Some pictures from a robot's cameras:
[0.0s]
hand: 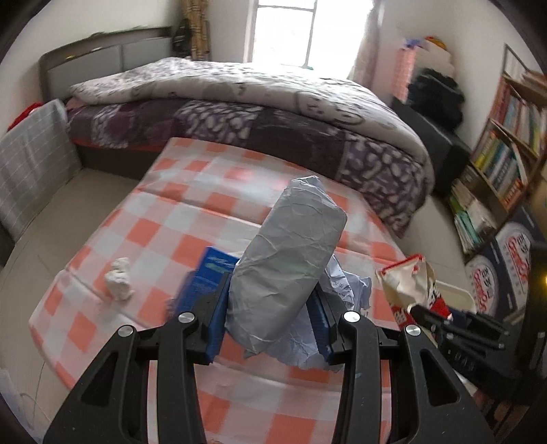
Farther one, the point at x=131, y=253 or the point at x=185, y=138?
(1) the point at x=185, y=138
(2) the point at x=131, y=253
(1)
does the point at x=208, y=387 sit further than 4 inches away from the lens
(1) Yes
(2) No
(1)
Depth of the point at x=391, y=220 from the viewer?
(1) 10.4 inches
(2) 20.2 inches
(2)
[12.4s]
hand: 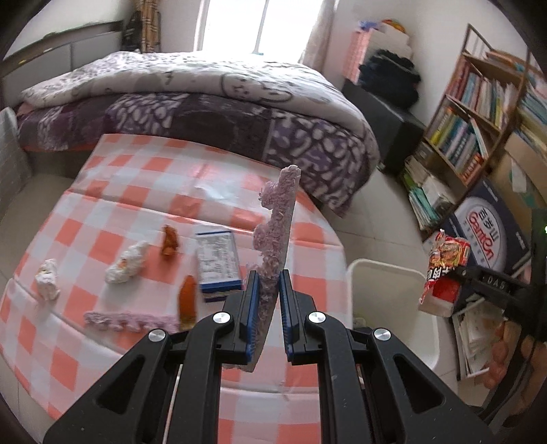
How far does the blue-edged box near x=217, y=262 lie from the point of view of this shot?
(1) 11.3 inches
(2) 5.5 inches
(1)
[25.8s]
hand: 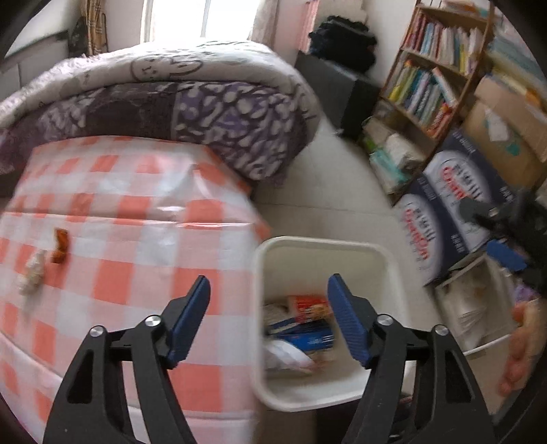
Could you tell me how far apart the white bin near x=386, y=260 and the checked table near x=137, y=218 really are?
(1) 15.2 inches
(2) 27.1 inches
(1)
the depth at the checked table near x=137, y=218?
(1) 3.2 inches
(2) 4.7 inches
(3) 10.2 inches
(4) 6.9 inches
(3)
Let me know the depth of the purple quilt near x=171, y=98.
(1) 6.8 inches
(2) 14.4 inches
(2)
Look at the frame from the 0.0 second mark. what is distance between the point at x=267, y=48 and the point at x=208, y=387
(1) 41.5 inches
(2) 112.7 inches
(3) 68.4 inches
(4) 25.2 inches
(2)
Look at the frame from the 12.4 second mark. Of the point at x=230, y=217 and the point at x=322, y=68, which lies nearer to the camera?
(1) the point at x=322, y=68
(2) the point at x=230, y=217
(2)
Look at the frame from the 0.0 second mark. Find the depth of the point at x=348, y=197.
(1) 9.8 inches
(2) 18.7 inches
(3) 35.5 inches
(2)
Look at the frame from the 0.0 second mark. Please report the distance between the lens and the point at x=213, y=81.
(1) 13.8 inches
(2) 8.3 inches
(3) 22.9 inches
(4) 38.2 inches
(3)
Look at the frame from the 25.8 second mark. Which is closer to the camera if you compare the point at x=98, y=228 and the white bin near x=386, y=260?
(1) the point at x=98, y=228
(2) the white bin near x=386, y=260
(1)
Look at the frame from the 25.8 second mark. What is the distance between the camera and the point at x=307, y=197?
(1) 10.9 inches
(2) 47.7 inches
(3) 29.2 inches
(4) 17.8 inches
(3)
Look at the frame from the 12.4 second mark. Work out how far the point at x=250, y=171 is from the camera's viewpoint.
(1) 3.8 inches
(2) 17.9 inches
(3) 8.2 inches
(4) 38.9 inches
(2)
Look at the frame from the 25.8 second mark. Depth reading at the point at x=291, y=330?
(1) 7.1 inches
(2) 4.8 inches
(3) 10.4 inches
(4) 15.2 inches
(4)
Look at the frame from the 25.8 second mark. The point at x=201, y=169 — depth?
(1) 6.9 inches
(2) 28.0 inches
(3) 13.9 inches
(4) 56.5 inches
(3)
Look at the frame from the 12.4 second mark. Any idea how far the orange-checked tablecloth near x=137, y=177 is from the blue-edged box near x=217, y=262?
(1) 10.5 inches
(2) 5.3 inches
(1)
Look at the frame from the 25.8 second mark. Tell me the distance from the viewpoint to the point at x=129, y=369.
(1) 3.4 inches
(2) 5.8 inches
(2)
